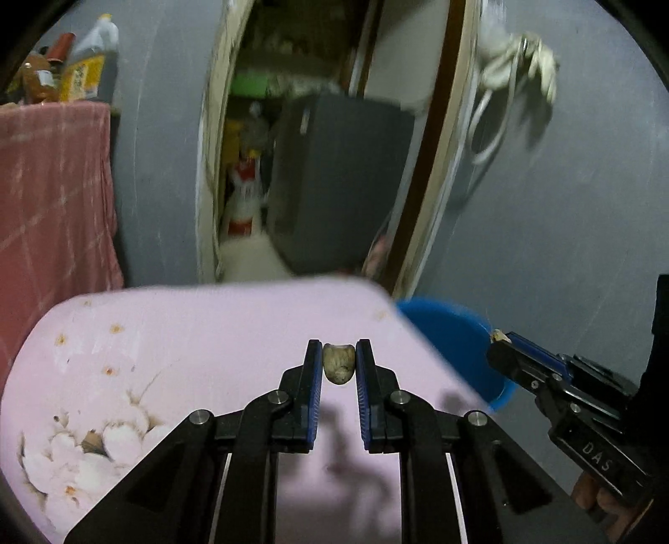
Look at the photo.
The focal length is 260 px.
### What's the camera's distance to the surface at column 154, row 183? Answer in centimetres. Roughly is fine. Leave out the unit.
45

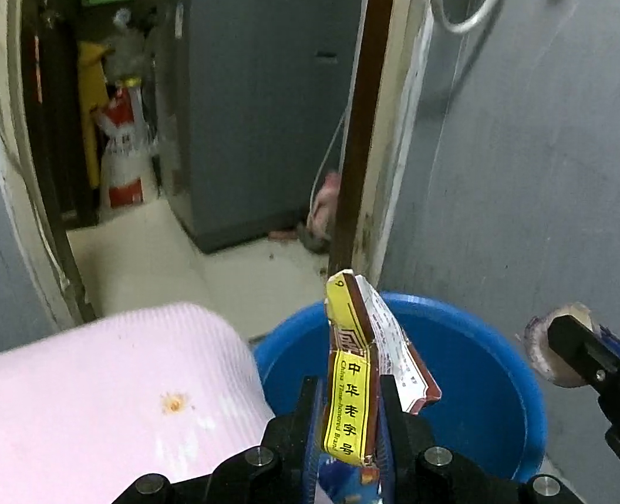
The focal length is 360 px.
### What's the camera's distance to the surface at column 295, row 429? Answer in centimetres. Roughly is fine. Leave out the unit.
8

